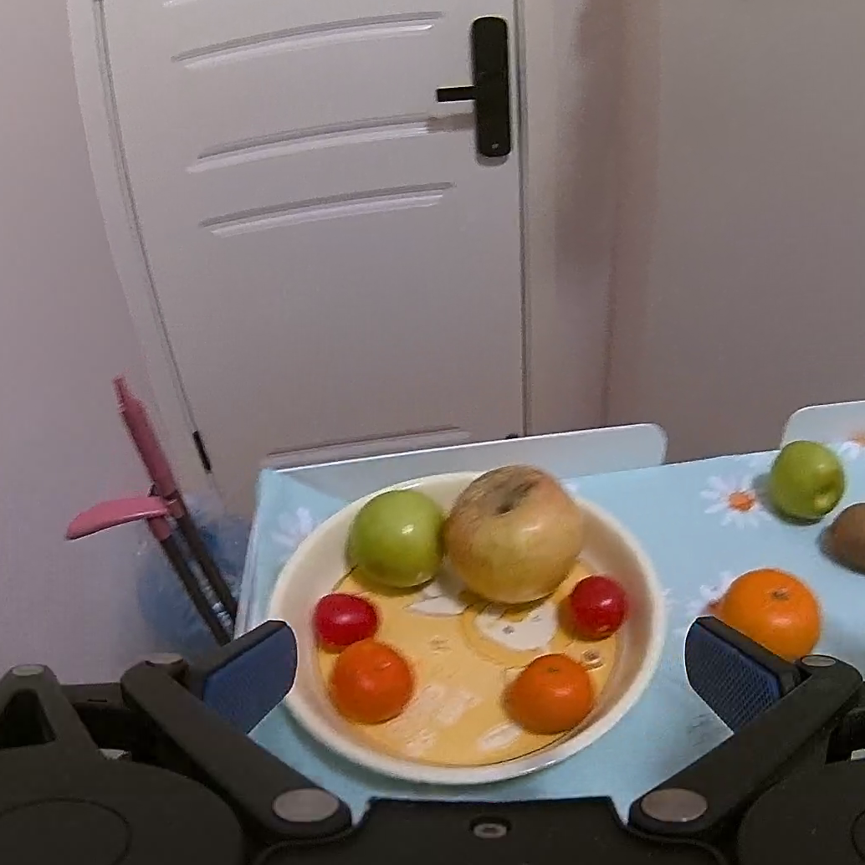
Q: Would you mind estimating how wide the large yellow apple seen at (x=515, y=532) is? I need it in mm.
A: 69 mm or so.
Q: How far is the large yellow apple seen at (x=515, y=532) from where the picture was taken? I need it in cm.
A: Depth: 30.3 cm.
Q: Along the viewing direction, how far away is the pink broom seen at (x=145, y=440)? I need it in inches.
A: It's 17.7 in away.
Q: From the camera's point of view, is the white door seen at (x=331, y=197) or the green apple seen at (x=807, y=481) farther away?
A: That would be the white door.
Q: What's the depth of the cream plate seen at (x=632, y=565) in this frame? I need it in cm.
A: Depth: 32.6 cm.
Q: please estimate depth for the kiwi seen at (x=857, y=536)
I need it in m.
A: Around 0.342 m.
